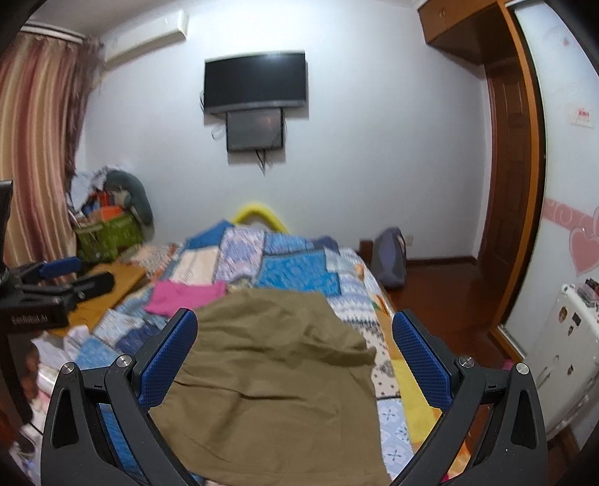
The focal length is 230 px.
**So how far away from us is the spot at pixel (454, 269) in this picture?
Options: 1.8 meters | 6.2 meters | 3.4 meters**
1.8 meters

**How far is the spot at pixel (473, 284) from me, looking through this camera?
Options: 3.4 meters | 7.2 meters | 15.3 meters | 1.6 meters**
1.6 meters

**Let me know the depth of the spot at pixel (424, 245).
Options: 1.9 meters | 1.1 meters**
1.9 meters

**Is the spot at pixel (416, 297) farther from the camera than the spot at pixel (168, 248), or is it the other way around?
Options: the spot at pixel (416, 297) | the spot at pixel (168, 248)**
the spot at pixel (416, 297)

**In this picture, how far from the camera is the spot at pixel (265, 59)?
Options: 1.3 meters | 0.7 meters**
1.3 meters

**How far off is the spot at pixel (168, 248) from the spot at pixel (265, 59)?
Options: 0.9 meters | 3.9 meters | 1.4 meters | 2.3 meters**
1.4 meters

